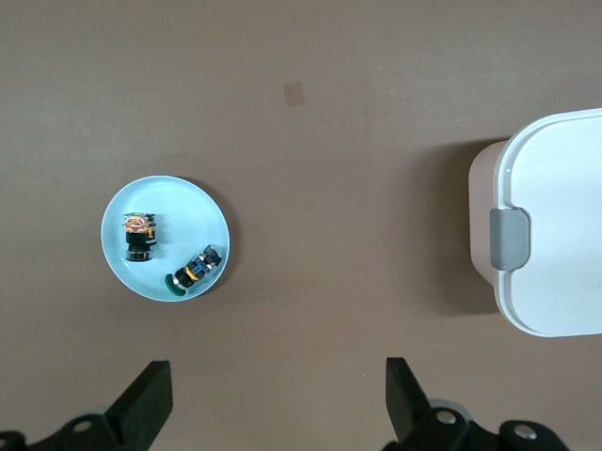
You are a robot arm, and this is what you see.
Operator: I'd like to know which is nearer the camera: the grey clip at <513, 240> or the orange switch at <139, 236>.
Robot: grey clip
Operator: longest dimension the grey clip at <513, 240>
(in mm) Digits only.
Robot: 65
